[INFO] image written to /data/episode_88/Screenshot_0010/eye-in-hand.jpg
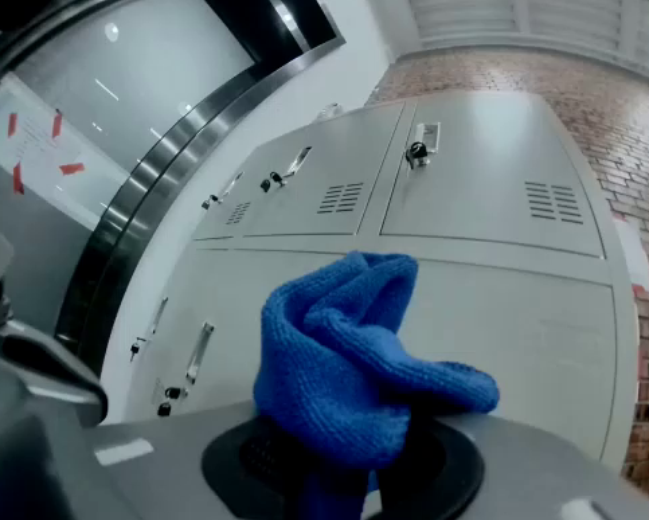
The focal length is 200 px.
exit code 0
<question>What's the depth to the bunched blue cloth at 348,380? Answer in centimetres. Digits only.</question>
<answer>5.8</answer>
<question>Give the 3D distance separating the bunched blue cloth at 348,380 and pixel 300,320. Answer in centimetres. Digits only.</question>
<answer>3.0</answer>
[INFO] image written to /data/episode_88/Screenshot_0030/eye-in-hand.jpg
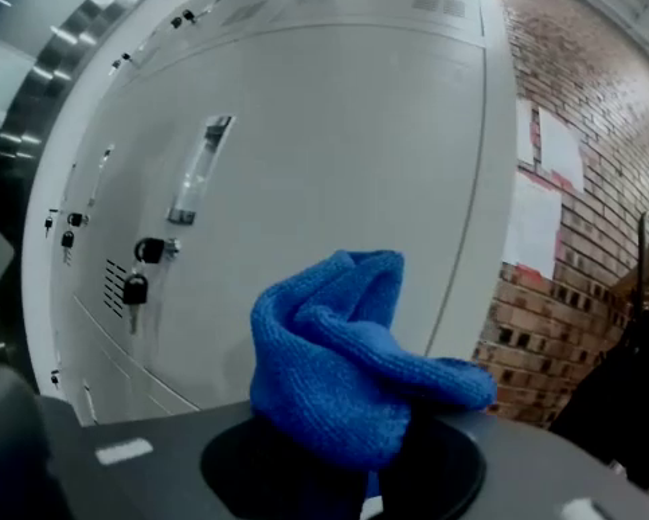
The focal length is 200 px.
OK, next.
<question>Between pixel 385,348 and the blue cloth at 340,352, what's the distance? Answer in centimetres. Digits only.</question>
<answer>1.5</answer>
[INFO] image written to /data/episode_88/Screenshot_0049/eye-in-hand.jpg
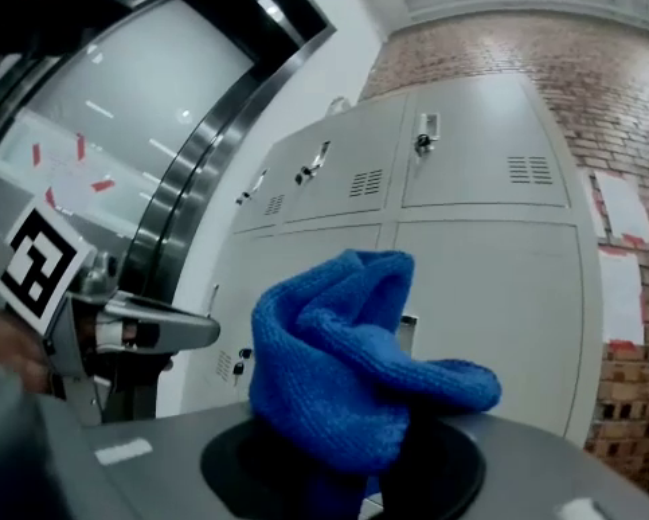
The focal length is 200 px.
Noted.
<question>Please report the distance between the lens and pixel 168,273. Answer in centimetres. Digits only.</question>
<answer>59.3</answer>
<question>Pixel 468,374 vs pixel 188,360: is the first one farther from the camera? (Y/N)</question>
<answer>N</answer>
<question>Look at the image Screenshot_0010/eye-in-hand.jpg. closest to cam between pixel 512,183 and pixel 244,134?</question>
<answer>pixel 512,183</answer>
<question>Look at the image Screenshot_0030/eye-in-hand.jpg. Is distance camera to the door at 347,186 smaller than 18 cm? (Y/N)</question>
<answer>Y</answer>
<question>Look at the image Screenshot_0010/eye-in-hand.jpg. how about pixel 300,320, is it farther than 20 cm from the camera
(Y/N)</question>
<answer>N</answer>
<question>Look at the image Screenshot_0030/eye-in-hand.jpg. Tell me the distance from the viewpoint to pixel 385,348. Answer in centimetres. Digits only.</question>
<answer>5.9</answer>
